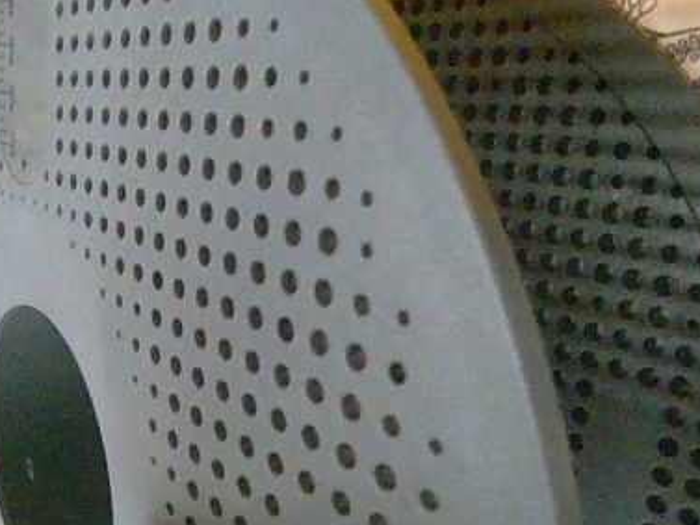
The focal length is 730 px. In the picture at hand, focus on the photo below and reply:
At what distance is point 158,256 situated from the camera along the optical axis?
0.080 metres

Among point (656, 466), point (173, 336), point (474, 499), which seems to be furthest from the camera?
point (656, 466)

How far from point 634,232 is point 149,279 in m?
0.066

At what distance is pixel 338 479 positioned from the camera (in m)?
0.063

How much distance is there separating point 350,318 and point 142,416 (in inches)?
1.57

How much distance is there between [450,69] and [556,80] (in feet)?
0.059

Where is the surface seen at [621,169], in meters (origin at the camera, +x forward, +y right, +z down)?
(0.105, 0.037, -0.013)

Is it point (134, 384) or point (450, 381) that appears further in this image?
point (134, 384)

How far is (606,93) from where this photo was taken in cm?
10.5

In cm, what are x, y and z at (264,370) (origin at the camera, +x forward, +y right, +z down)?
(6.8, -0.8, 1.0)

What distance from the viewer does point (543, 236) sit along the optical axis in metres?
0.113

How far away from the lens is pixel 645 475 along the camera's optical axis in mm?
106

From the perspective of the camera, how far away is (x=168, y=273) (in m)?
0.079

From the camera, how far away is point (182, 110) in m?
0.075

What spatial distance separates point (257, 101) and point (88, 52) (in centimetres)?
3.6

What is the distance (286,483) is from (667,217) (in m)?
0.065

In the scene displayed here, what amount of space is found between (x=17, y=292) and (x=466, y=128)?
78 millimetres

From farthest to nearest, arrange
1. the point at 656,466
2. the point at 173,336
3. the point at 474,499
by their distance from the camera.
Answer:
the point at 656,466 → the point at 173,336 → the point at 474,499

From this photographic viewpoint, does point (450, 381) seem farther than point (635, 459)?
No

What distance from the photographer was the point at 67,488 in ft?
0.421

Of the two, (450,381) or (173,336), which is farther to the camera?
(173,336)

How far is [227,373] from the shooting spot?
0.239 ft

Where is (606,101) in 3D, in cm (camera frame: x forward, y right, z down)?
(10.5, 3.5, -2.2)
